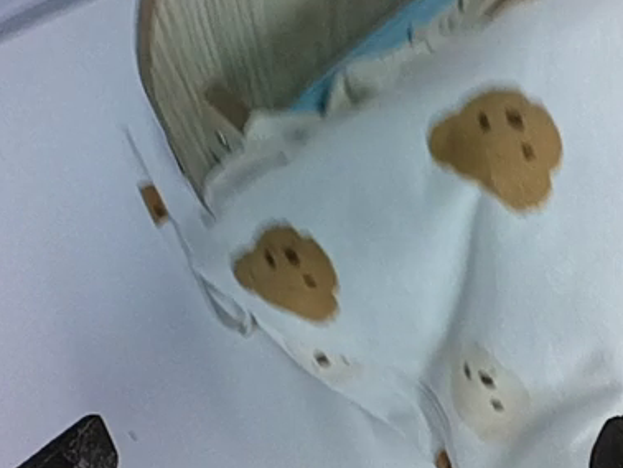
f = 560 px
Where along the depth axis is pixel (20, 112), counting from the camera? 42 cm
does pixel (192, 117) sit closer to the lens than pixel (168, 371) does Yep
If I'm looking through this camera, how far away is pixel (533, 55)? 16 cm
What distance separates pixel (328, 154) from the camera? 18 cm
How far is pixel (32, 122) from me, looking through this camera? 41 cm
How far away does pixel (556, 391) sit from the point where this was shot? 15 cm
